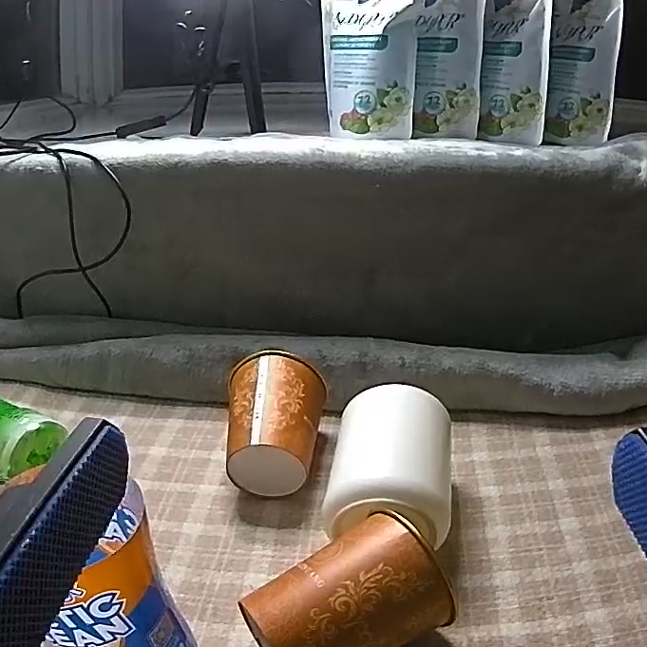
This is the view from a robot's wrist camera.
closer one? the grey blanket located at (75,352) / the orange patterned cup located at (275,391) The orange patterned cup.
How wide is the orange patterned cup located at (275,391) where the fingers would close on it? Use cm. 6 cm.
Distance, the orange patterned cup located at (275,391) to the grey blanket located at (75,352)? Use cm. 21 cm.
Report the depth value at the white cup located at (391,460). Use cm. 30 cm.
